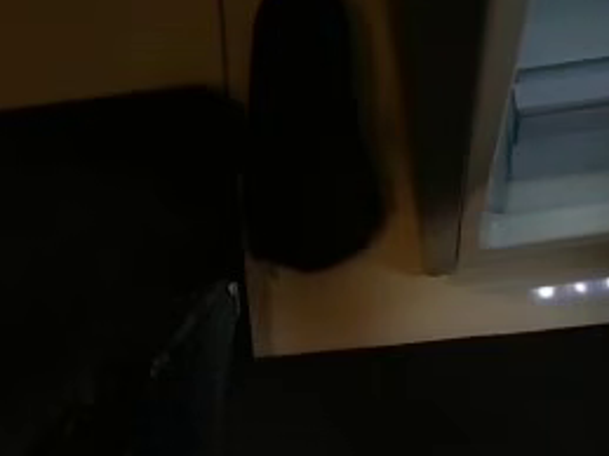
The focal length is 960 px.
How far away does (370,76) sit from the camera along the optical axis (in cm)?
68.4

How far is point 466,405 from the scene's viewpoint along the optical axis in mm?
630

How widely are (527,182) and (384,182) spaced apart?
0.529 feet

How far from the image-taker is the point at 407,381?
639 millimetres

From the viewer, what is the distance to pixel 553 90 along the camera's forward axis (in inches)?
14.75

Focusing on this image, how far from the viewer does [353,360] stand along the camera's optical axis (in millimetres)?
648

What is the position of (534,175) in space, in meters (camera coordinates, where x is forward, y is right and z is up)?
(0.507, 0.125, 0.029)

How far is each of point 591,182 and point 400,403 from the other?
205 mm

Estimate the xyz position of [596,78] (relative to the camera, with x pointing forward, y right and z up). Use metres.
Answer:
(0.373, 0.118, 0.060)

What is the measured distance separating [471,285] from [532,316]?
0.152 feet

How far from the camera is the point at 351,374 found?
2.122ft

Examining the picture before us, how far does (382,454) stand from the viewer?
0.63 meters

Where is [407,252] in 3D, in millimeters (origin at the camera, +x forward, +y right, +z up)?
(658, 72, -17)

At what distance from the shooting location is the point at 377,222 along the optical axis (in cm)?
66.3

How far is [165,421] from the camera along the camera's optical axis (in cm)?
8.7
